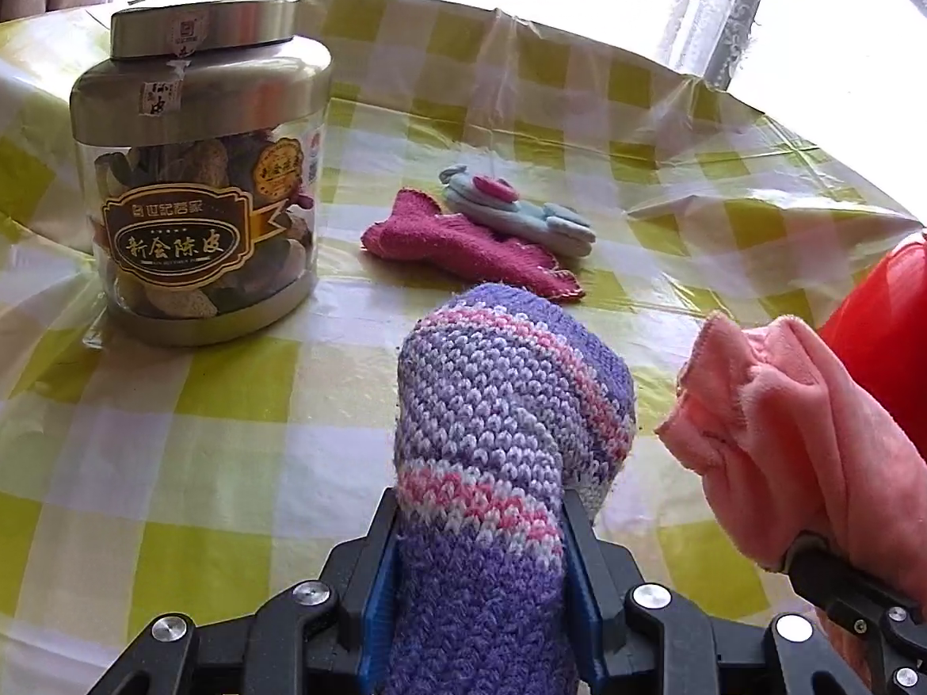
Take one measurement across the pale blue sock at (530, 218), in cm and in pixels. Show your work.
Physical size ≈ 12.3 cm
Edge pixels: (442, 182), (593, 245)
Size in pixels = √((593 - 442)² + (245 - 182)²) = 164 px
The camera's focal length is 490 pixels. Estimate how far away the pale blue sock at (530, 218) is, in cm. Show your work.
Depth = focal length × physical size / size in pixels = 490 × 12.3 / 164 = 36.8 cm
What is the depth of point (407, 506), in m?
0.098
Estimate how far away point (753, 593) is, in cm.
19.5
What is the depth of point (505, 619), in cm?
8.2
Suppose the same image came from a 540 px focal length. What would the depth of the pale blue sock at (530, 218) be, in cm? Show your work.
Depth = focal length × physical size / size in pixels = 540 × 12.3 / 164 = 40.5 cm
